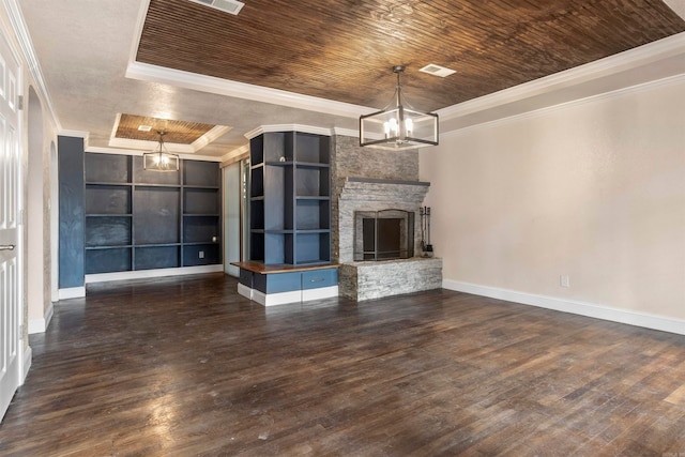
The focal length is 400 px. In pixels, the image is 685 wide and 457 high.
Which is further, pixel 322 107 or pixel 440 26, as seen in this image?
pixel 322 107

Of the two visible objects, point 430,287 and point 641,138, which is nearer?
point 641,138

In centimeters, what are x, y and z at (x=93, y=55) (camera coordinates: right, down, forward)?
(-207, -144, 332)

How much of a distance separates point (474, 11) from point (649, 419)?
2.93m

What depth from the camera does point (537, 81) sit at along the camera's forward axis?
14.6 feet

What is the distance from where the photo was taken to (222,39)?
334 cm

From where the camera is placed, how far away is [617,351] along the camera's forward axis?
353 cm

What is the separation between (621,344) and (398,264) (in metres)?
3.04

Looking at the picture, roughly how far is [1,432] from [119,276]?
611cm

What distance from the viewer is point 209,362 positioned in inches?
131

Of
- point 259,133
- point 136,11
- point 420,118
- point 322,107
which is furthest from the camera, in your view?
point 259,133

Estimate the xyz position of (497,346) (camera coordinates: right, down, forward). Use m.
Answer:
(1.43, 1.09, 3.70)

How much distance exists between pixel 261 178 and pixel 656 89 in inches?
199

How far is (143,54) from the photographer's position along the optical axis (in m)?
3.61

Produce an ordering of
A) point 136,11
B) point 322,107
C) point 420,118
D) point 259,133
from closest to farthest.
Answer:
1. point 136,11
2. point 420,118
3. point 322,107
4. point 259,133

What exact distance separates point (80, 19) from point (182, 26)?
2.25 ft

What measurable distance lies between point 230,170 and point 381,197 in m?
3.68

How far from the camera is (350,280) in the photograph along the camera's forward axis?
5859mm

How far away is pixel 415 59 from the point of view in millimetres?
3838

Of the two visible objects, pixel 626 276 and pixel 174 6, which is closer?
pixel 174 6

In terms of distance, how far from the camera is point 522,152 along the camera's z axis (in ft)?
17.9

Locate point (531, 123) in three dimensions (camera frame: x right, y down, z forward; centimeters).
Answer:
(253, -140, 534)

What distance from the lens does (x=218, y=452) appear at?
2.04 meters
